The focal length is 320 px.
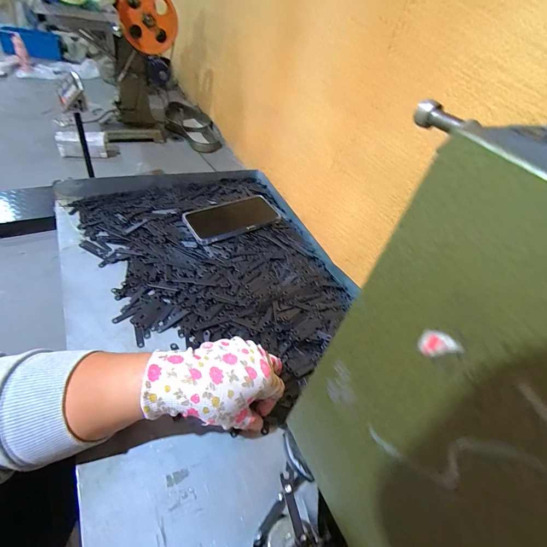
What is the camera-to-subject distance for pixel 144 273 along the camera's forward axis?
0.470 metres

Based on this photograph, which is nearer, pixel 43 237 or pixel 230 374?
pixel 230 374

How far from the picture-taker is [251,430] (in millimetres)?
346

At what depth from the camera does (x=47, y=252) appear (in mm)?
1492

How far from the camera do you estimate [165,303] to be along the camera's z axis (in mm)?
440

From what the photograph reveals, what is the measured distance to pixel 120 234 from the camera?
0.524 meters

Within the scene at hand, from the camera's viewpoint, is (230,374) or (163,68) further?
(163,68)

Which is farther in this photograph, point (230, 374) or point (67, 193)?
point (67, 193)

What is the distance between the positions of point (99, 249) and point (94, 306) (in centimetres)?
11.8

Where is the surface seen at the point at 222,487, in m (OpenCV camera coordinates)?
(-0.049, 0.207, 0.305)

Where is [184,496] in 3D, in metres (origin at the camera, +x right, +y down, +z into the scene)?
(-0.083, 0.208, 0.293)

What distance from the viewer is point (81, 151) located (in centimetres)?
206.5

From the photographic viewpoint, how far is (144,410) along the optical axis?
0.267 m

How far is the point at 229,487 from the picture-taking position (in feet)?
1.004

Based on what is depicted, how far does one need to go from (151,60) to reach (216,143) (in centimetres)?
67.7

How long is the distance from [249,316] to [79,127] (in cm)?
235.2

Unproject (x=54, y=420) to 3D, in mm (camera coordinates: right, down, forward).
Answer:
(-181, 121, 260)

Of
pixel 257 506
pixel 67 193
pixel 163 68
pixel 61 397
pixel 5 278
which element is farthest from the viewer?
pixel 163 68

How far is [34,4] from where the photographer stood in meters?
1.521

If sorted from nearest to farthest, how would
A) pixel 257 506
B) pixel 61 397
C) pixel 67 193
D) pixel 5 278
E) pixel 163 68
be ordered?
pixel 61 397, pixel 257 506, pixel 67 193, pixel 5 278, pixel 163 68

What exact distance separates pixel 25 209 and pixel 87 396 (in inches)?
68.26

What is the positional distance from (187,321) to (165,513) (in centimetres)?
20.7

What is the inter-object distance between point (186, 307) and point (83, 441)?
19.7 cm
